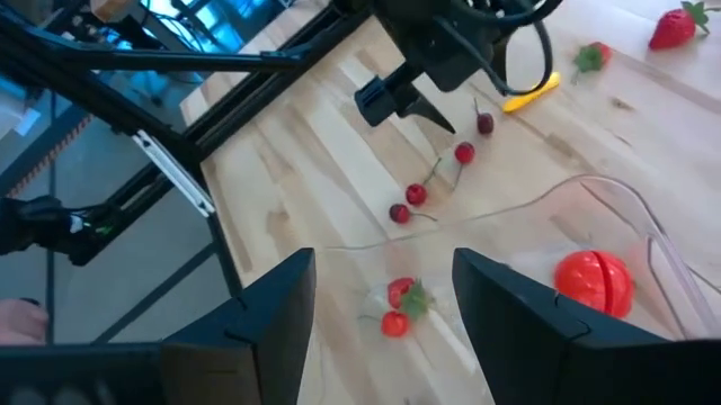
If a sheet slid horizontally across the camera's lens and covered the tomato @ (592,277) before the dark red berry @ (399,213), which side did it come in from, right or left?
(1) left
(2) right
(2)
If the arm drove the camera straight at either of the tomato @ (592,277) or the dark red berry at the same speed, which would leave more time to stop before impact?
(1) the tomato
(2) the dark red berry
(2)
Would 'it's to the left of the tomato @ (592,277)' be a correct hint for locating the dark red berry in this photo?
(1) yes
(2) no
(1)
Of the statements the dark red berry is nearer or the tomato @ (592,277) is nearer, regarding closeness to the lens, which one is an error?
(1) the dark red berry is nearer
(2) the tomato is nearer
(1)
